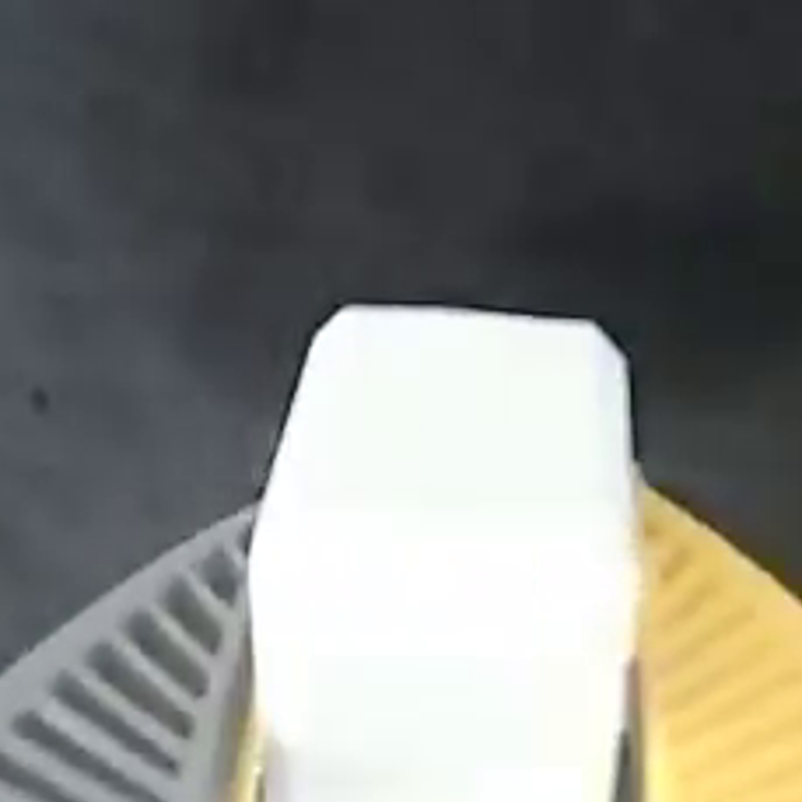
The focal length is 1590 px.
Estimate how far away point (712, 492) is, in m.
0.139
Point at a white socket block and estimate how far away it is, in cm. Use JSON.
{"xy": [450, 513], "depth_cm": 10.1}
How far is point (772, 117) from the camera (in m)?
0.126
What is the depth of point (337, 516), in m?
0.101
